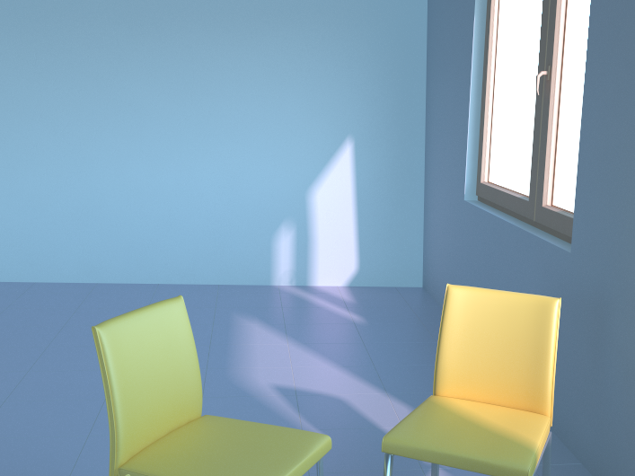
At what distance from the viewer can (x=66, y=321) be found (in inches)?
173

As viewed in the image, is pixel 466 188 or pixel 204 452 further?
pixel 466 188

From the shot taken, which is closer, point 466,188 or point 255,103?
point 466,188

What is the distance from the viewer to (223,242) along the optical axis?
17.2ft

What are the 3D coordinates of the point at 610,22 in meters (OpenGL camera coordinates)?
(0.97, 0.71, -2.57)

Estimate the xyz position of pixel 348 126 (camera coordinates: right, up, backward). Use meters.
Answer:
(0.20, 0.74, -5.25)

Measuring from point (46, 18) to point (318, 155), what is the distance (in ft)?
6.21

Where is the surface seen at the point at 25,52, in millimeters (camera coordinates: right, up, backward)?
(-1809, 1153, -5056)

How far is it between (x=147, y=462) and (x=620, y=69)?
1.83 meters

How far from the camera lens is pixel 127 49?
5.11 meters

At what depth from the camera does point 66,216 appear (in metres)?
5.19

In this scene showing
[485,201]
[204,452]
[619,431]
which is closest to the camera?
[204,452]

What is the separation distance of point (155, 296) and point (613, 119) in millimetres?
3193

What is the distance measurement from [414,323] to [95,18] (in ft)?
9.04

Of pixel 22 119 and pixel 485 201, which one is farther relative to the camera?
pixel 22 119

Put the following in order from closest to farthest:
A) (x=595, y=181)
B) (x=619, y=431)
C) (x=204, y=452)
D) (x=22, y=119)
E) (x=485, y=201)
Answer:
1. (x=204, y=452)
2. (x=619, y=431)
3. (x=595, y=181)
4. (x=485, y=201)
5. (x=22, y=119)

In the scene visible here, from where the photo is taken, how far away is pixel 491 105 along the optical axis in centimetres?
414

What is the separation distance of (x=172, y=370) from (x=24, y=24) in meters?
3.66

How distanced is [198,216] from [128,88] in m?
0.92

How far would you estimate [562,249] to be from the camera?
2.95 m

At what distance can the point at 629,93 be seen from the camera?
95.8 inches

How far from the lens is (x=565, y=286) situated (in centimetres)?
293

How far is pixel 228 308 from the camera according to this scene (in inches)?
186
